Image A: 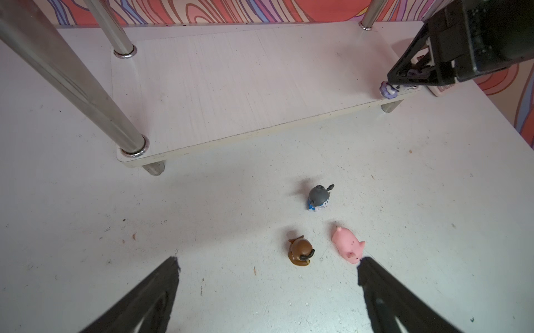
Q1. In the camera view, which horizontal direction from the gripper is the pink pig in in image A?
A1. right

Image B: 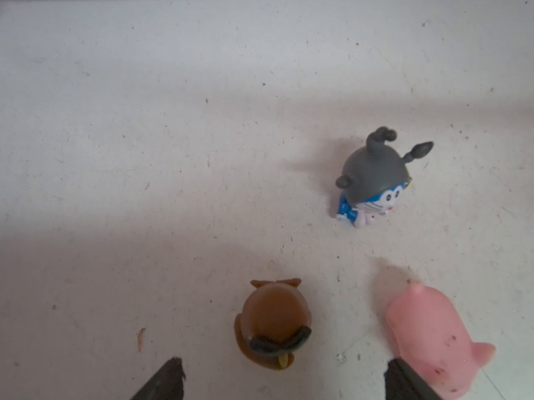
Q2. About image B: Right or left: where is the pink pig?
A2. right

